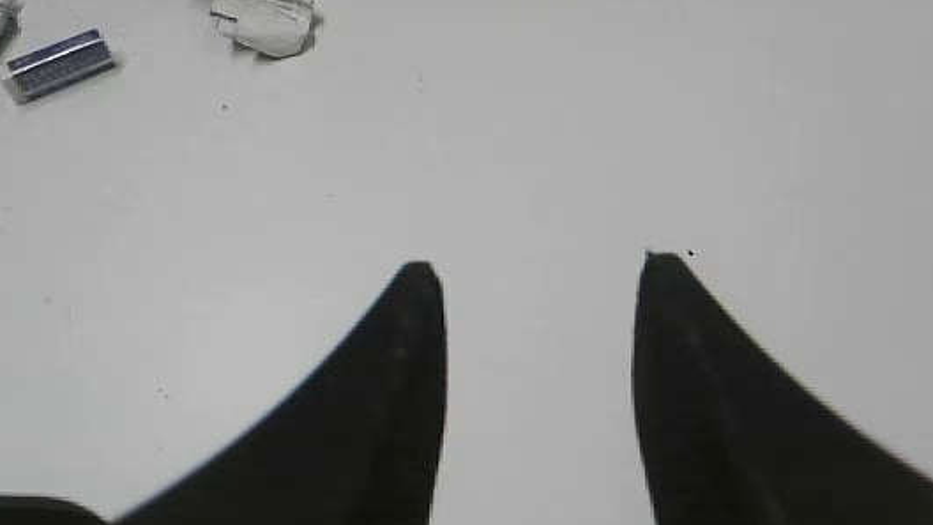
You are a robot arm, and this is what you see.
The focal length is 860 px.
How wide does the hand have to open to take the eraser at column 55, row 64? 0.020 m.
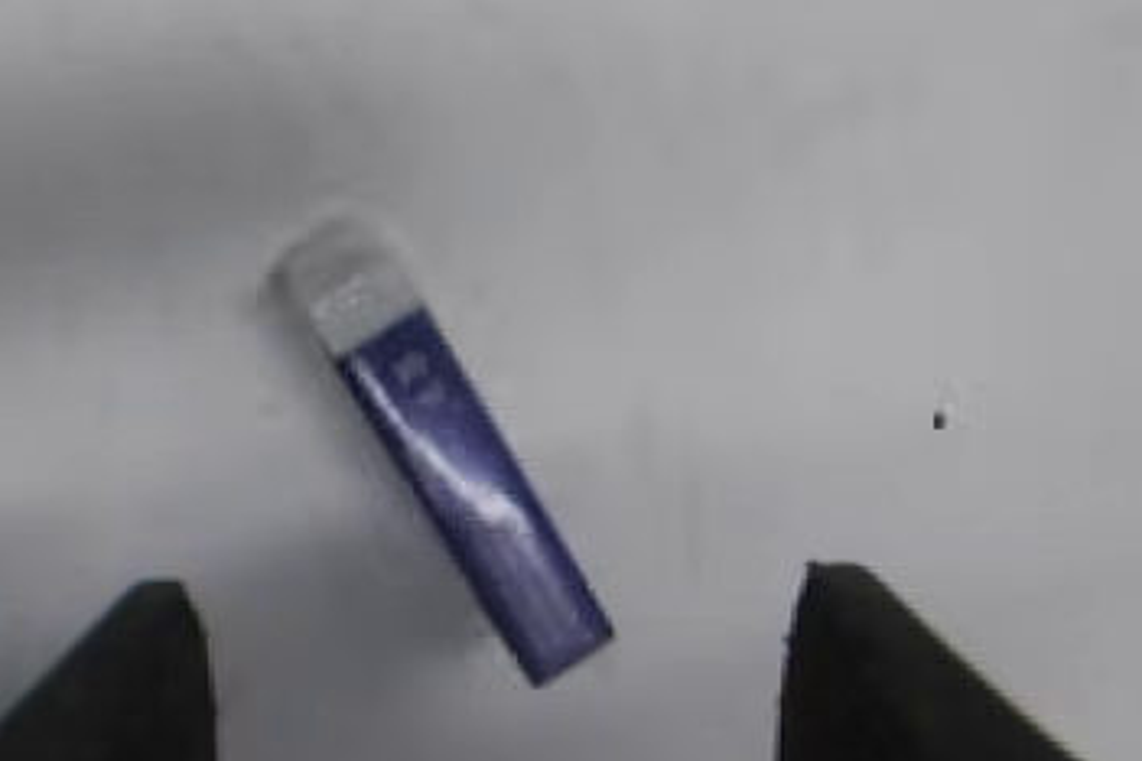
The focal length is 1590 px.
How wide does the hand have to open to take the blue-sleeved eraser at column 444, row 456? 0.011 m.
